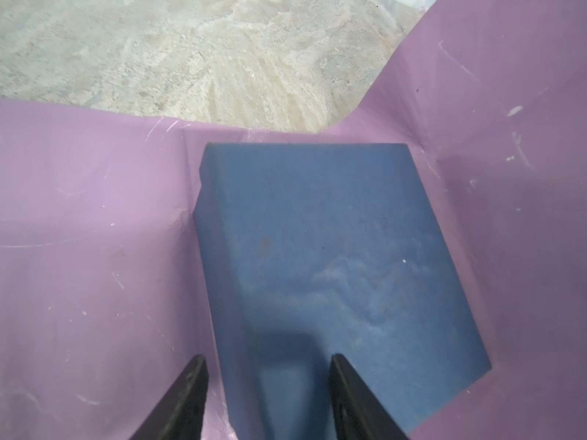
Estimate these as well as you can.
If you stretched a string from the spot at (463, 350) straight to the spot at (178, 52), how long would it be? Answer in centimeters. Around 27.4 centimeters.
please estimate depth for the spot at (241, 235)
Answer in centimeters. Its depth is about 9.8 centimeters.
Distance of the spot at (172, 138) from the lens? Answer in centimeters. 17.5 centimeters or so.
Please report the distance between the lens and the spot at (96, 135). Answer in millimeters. It's about 151 millimeters away.
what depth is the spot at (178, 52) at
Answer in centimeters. The spot at (178, 52) sits about 20.0 centimeters away.
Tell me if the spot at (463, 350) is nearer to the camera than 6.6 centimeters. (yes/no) no
